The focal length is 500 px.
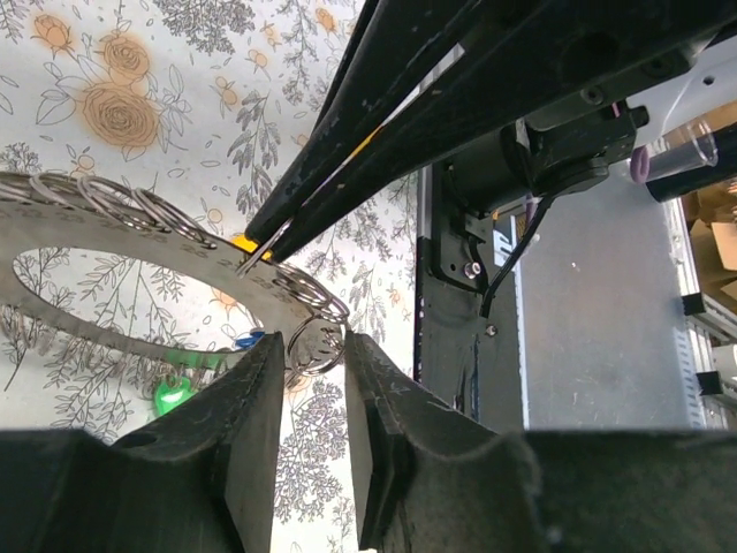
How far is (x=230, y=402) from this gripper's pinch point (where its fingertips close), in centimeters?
6.2

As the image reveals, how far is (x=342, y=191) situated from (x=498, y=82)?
37 millimetres

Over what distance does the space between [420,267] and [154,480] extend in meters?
0.365

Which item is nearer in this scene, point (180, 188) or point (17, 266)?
point (17, 266)

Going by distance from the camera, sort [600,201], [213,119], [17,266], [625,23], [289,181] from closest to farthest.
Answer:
[625,23]
[289,181]
[17,266]
[213,119]
[600,201]

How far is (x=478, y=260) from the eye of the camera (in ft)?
1.410

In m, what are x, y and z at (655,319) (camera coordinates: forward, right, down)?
(0.664, 0.364, 0.055)

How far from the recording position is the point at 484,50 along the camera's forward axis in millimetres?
85

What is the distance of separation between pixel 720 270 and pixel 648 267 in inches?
90.61

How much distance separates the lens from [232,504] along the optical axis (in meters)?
0.065

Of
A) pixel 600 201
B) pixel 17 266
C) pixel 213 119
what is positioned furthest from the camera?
pixel 600 201

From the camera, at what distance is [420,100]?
0.304 feet

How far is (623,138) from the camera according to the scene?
33.8cm

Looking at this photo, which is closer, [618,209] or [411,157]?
[411,157]

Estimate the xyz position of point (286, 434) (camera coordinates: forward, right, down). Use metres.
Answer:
(0.286, -0.049, 0.093)

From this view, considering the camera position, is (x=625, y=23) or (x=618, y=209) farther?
(x=618, y=209)

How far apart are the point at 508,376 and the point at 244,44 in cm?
33.5

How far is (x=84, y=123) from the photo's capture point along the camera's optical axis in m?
0.257

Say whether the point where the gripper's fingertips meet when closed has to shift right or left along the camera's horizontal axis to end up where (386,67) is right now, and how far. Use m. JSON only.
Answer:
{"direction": "right", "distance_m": 0.019}

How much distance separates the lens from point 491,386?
412mm

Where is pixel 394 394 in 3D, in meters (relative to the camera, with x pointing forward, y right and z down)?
(0.094, 0.005, 0.022)

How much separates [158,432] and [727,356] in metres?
0.887

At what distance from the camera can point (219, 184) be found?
0.302 meters

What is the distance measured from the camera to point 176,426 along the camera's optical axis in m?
0.073

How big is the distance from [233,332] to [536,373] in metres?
0.295

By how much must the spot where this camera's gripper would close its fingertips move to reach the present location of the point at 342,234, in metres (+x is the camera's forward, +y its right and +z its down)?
(0.210, -0.003, -0.051)

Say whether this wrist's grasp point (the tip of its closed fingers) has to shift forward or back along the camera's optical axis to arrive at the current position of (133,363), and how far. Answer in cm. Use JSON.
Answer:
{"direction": "forward", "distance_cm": 9.2}
